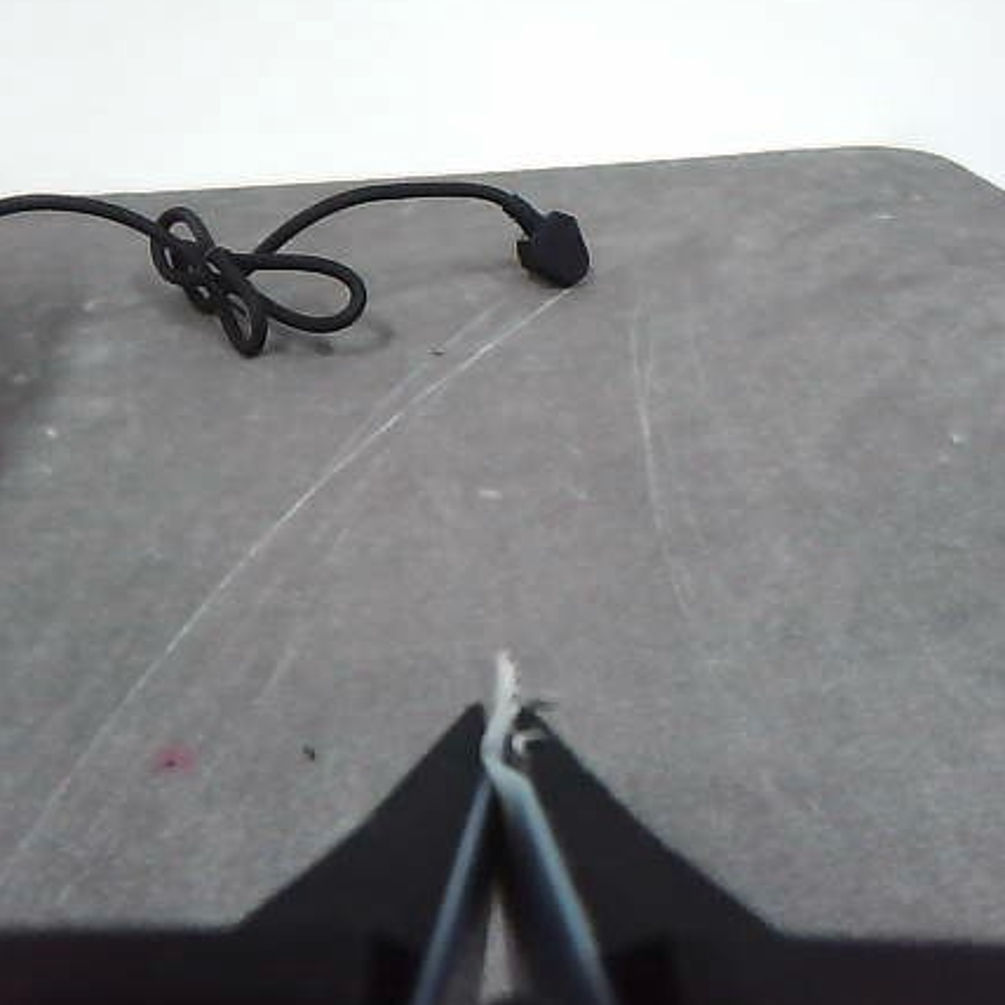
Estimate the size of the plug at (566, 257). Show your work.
Actual span ≈ 3.5 cm
Edges: (534, 228), (584, 274)
Span in the image = √((584 - 534)² + (274 - 228)²) = 68 px
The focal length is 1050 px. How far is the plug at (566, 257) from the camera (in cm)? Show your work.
Depth = focal length × actual span / span in the image = 1050 × 3.5 / 68 = 54.0 cm
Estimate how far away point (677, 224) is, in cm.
62.9
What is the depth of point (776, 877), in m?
0.250
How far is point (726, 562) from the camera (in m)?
0.352
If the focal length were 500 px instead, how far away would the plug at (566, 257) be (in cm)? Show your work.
Depth = focal length × actual span / span in the image = 500 × 3.5 / 68 = 25.7 cm
